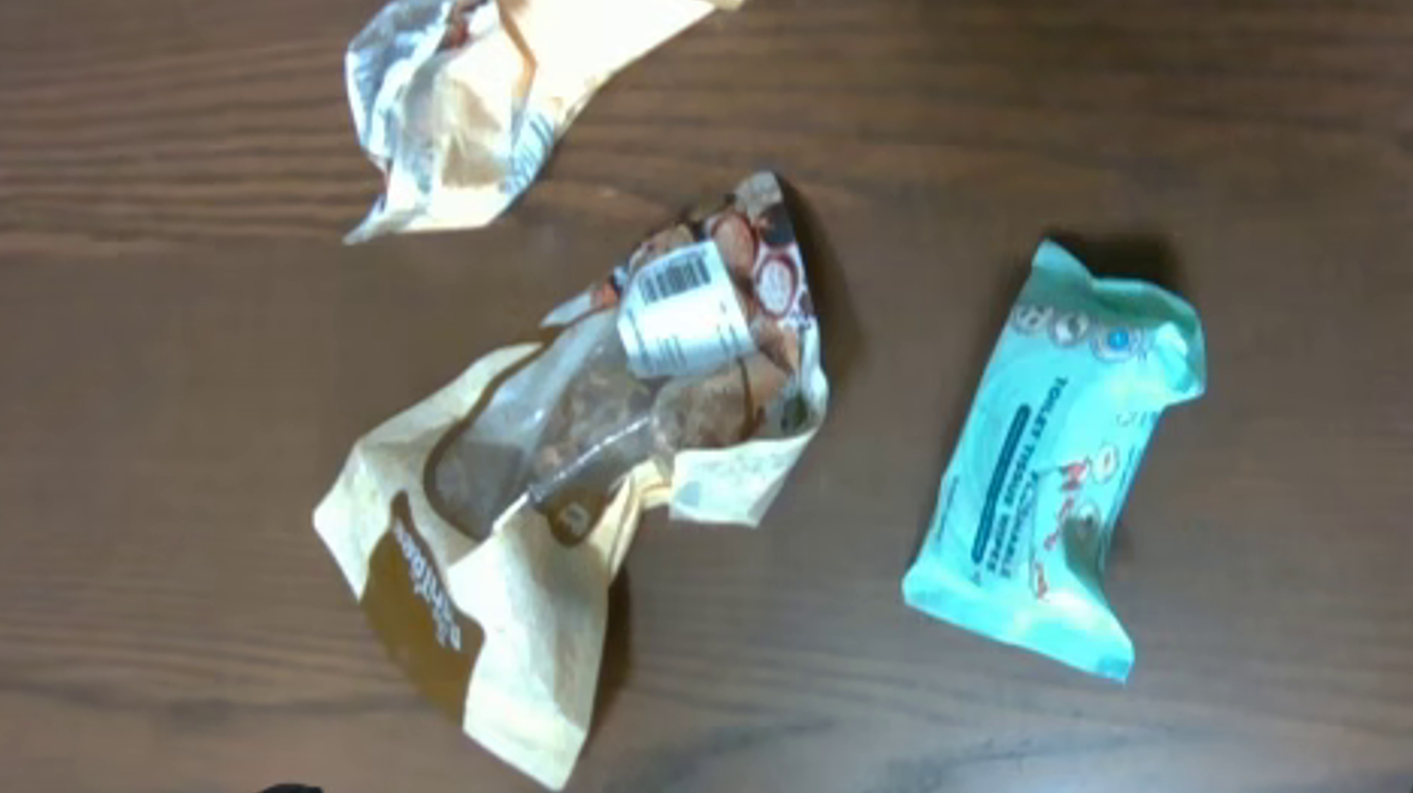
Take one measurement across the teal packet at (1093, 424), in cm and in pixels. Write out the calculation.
Actual span ≈ 11.4 cm
Endpoints: (1009, 643), (1148, 284)
Span in pixels = √((1148 − 1009)² + (643 − 284)²) = 385 px
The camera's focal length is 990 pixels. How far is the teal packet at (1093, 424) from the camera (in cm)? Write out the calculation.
Depth = focal length × actual span / span in pixels = 990 × 11.4 / 385 = 29.3 cm
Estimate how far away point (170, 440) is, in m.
0.410
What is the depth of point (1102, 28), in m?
0.321
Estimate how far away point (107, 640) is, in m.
0.420
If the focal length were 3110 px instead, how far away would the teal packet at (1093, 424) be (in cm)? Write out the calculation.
Depth = focal length × actual span / span in pixels = 3110 × 11.4 / 385 = 92.1 cm
